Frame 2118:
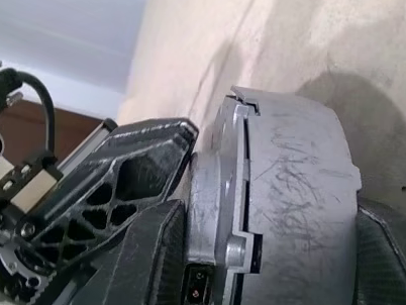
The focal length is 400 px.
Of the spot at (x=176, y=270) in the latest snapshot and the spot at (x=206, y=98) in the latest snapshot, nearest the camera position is the spot at (x=176, y=270) in the latest snapshot.
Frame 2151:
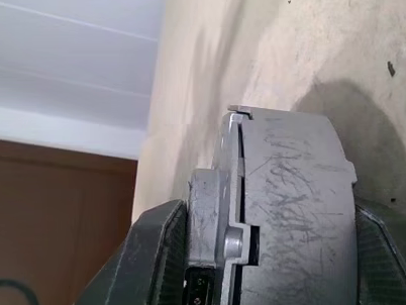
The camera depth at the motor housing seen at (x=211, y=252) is 89 mm.
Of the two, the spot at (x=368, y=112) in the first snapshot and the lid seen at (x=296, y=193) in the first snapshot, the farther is the spot at (x=368, y=112) in the first snapshot.
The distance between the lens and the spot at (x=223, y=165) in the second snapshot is 102 mm.
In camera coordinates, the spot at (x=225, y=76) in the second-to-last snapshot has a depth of 252 mm.
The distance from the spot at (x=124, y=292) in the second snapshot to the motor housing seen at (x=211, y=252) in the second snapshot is 28 mm.
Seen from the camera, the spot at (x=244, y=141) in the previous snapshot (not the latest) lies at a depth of 92 mm.
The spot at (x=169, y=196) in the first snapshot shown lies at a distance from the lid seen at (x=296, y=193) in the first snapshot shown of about 50 mm.
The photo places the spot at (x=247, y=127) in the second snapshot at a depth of 101 mm.
